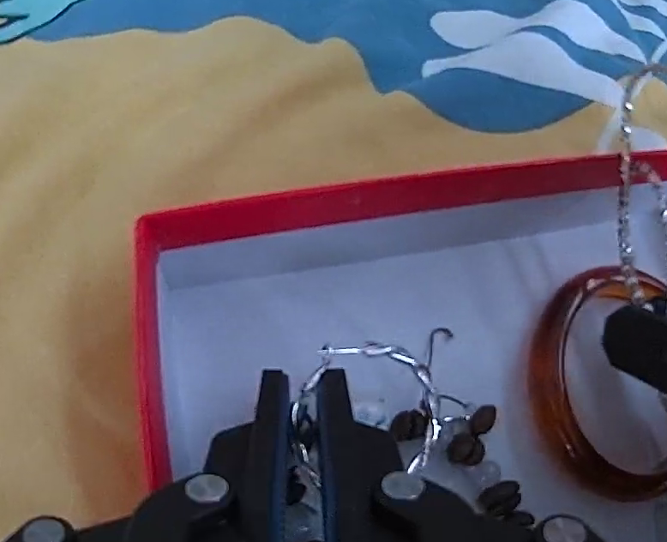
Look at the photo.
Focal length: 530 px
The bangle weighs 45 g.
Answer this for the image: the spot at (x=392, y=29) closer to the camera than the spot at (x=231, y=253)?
no

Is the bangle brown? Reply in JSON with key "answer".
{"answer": "yes"}

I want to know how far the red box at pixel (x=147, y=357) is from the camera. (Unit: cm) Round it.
10 cm

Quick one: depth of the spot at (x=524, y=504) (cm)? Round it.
13 cm

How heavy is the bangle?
The bangle weighs 45 g.

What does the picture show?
A black gripper reaches over a twisted silver hoop in an open red box of jewelry.

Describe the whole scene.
An open red box with a pale interior sits on a yellow and blue patterned cloth. It holds a twisted silver hoop, dark brown and clear beads, and a glossy amber-brown bangle. Black gripper jaws reach in from the bottom, and a sparkly silver chain hangs at the right beside another black object.

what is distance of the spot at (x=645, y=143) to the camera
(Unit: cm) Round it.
19 cm

